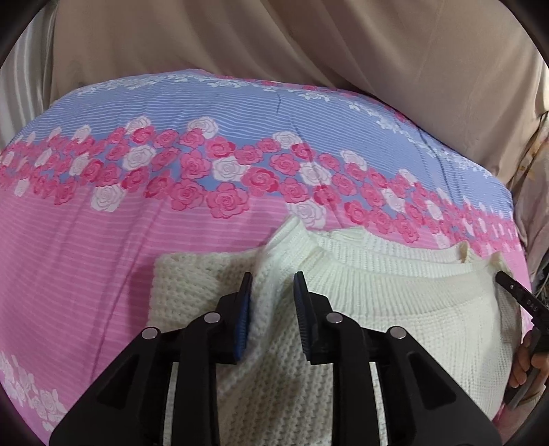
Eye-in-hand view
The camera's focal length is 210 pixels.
(1) Is the surface at (x=281, y=92) nearer than 70 centimeters to the camera or not?
Solution: Yes
(2) Which is closer: the surface at (x=211, y=326), the surface at (x=120, y=122)?
Solution: The surface at (x=211, y=326) is nearer.
(3) Where along the depth axis is the surface at (x=294, y=48), counting from the camera?
Solution: The surface at (x=294, y=48) sits about 31.7 centimeters away.
(4) Give me the range from the camera to the surface at (x=319, y=211).
Solution: Looks like 19.2 centimeters.
(5) Estimate the camera's range to the surface at (x=325, y=380).
Solution: It's about 8.4 centimeters away.
(6) Is the surface at (x=340, y=154) in excess of 10 centimeters from the lens?
Solution: Yes
